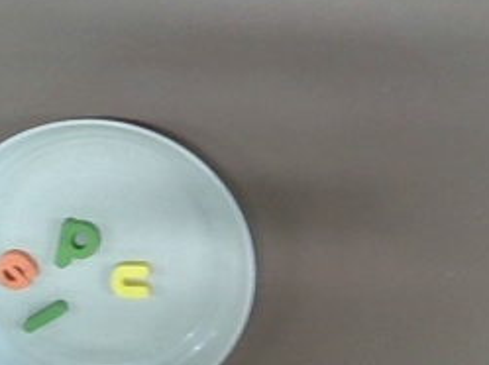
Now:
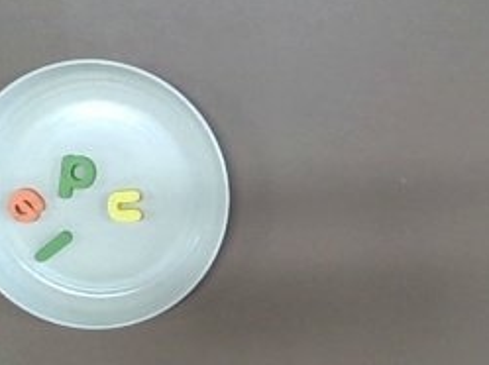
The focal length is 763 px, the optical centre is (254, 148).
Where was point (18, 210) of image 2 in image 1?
[7, 276]
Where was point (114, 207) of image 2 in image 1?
[119, 281]
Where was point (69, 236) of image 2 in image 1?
[64, 307]
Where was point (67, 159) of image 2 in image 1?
[68, 224]
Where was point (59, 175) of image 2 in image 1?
[58, 241]
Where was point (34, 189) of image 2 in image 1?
[26, 252]
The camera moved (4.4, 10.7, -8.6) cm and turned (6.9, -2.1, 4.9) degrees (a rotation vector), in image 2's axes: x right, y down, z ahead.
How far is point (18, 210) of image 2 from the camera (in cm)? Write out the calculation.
In image 1: (7, 276)
Lens distortion: small
With the camera's turn undone = (7, 276) rotated by (-6.9, 2.1, -4.9) degrees = (47, 391)
Shift in y = 391 − 210 = 181 px
Pixels from centre = 391 − 148 = 243 px
Depth = (focal length × move down − pixels from centre × move ahead) / shift = (763 × 10.7 − 243 × (-8.6)) / 181 = (8164.1 − (-2089.8)) / 181 = 10253.9 / 181 = 56.7 cm
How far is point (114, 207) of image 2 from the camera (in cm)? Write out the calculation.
In image 1: (119, 281)
Lens distortion: small
With the camera's turn undone = (119, 281) rotated by (-6.9, 2.1, -4.9) degrees = (160, 387)
Shift in y = 387 − 207 = 180 px
Pixels from centre = 387 − 148 = 239 px
Depth = (focal length × move down − pixels from centre × move ahead) / shift = (763 × 10.7 − 239 × (-8.6)) / 180 = (8164.1 − (-2055.4)) / 180 = 10219.5 / 180 = 56.8 cm
